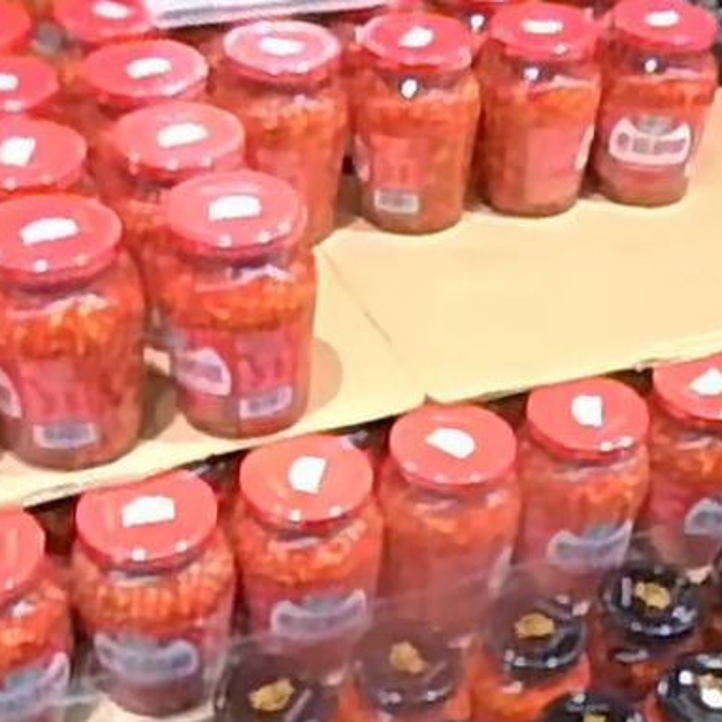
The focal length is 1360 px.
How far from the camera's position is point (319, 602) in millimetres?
718

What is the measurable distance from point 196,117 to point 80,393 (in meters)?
0.179

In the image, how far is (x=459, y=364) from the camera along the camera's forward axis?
2.720 ft

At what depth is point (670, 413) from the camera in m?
0.784

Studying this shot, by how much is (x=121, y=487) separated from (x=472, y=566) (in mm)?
198

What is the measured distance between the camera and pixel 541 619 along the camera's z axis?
28.87 inches

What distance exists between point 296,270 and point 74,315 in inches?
4.39

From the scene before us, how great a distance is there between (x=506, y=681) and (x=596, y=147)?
390 mm

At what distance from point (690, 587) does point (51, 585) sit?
0.367 meters

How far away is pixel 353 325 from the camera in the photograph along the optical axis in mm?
813

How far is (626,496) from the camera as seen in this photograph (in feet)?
2.499

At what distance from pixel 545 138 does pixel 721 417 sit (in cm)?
22.7

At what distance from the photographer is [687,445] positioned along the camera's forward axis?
0.788 metres

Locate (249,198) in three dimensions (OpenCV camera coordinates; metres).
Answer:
(-0.053, -0.077, 0.687)

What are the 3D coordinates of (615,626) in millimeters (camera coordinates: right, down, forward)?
(145, 151, 755)

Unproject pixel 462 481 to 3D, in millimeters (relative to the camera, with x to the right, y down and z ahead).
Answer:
(56, 66, 738)

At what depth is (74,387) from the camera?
667mm

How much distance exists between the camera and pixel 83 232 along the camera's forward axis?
0.667 meters
